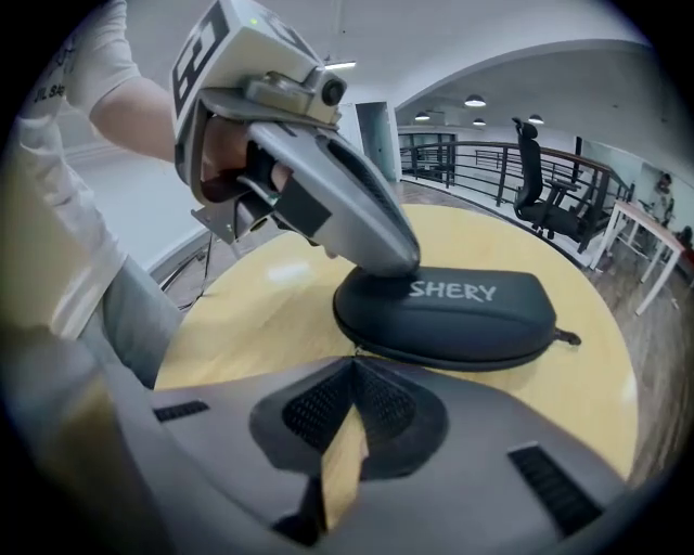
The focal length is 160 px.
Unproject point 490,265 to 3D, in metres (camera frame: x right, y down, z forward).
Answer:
(0.180, -0.012, 0.174)

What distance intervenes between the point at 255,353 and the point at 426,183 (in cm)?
429.3

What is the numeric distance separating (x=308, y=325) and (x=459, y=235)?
258 millimetres

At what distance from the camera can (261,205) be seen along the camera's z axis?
110 millimetres

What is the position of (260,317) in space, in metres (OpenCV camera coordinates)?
(-0.108, 0.051, 0.177)

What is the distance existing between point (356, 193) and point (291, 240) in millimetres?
279

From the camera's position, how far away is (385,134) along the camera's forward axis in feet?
11.957

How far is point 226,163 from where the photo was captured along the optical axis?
85 mm

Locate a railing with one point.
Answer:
[466, 151]

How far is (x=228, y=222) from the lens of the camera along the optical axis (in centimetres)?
11.0

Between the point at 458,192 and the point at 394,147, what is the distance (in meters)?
2.363

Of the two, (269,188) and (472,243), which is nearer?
(269,188)

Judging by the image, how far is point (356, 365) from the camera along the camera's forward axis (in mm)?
80

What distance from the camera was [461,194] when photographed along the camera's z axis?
2.412 meters

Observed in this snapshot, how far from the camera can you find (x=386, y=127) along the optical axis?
3.476 meters

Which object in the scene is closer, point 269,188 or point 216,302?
point 269,188

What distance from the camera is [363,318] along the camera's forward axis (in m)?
0.116

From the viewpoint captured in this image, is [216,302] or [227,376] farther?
[216,302]
